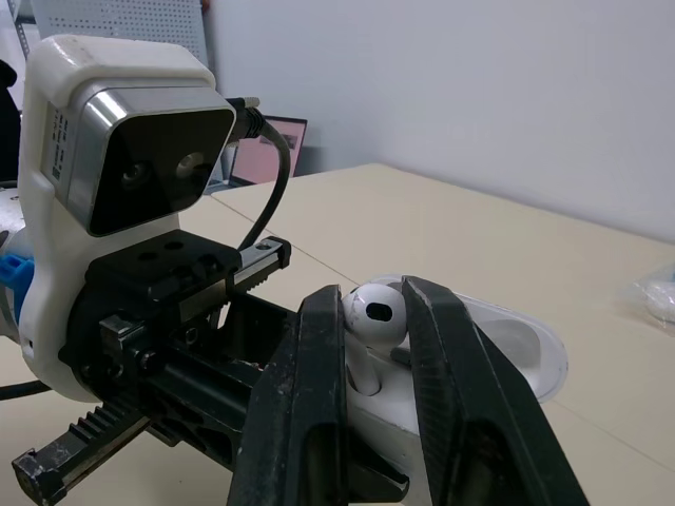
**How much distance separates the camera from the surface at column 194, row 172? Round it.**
0.12 m

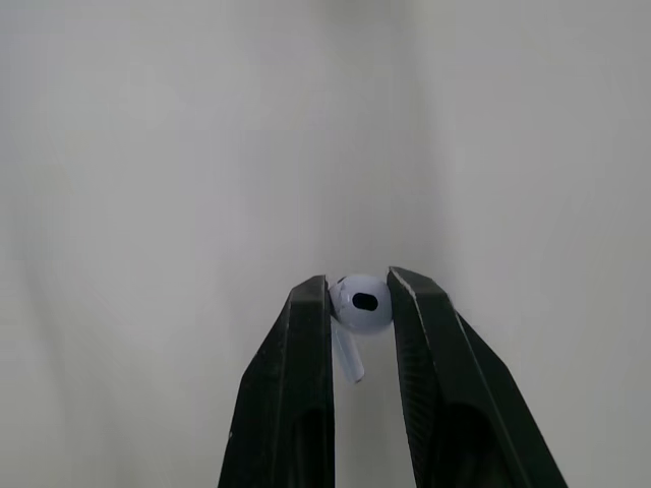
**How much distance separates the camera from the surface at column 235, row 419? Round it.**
0.06 m

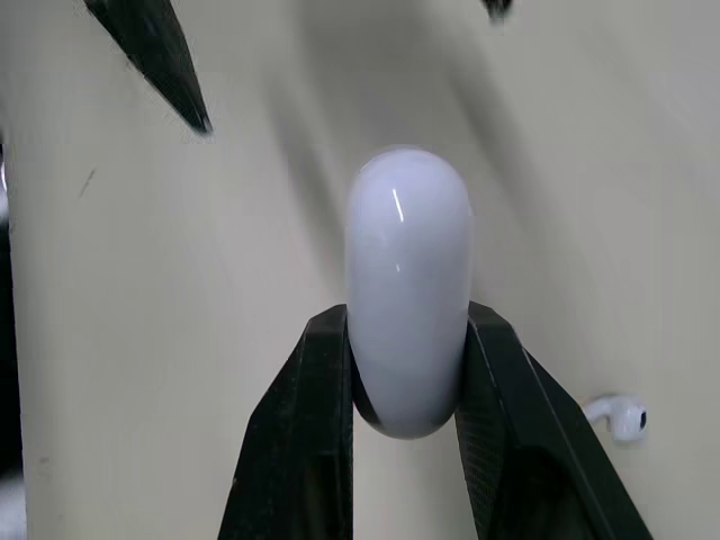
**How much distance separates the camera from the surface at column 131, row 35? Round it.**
0.09 m

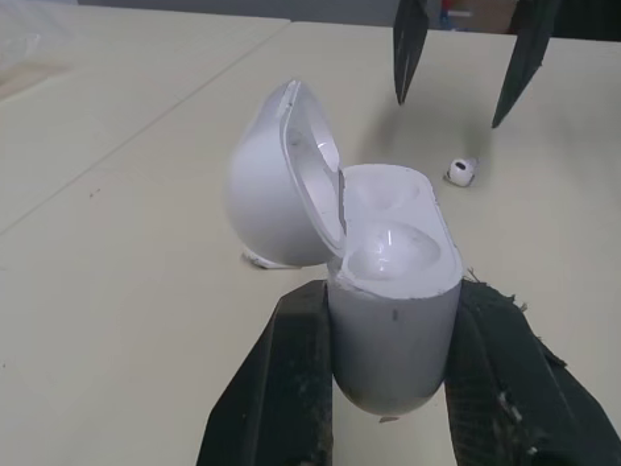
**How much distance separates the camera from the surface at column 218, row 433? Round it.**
0.06 m

